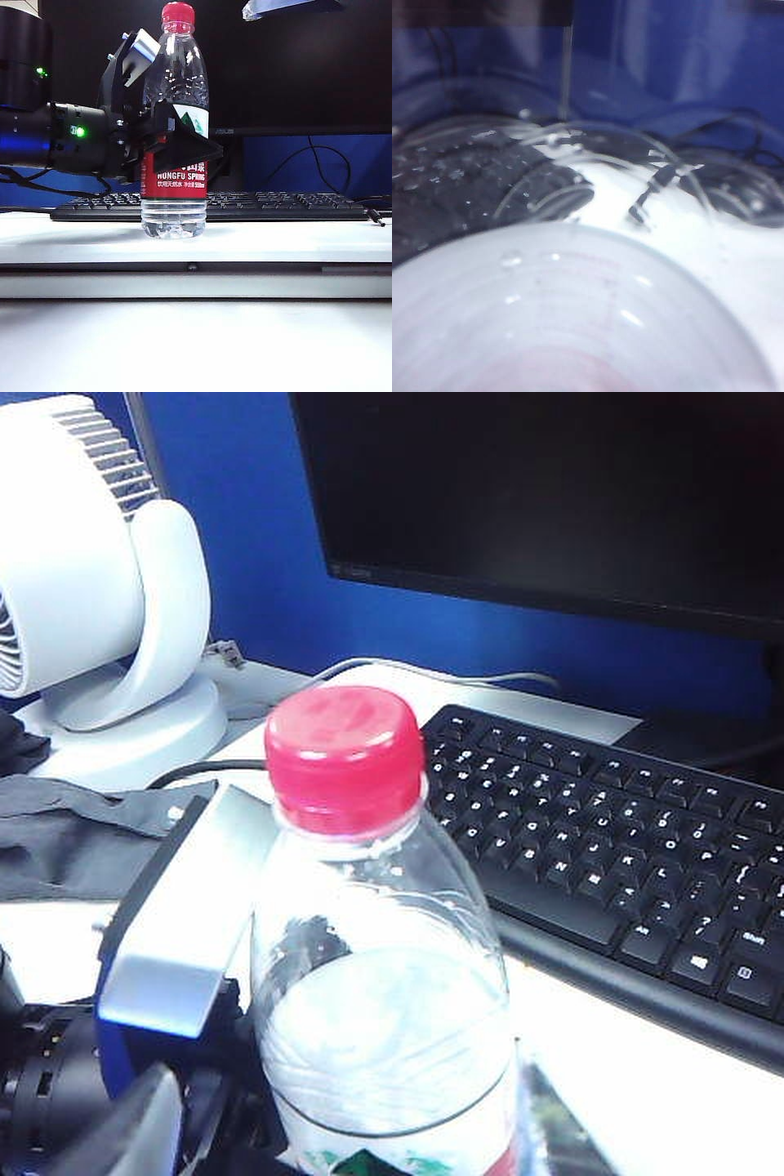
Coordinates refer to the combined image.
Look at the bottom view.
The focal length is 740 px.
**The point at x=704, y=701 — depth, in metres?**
About 0.51 m

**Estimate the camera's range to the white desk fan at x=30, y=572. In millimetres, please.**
About 487 mm

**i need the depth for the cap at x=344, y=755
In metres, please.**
About 0.16 m

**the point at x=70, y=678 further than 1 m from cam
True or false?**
False

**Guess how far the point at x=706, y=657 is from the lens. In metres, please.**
About 0.49 m

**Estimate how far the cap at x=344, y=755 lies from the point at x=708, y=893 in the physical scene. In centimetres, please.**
About 26 cm

